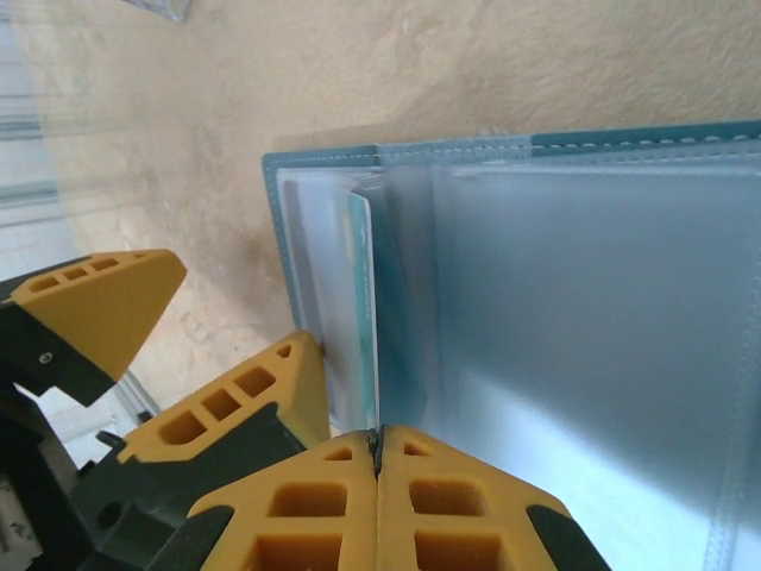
- the card holder at (327, 158) L/R of the fingertips: Left.
- Vertical direction from the gripper's centerline to the card holder at (327, 158) in wrist view: Up.
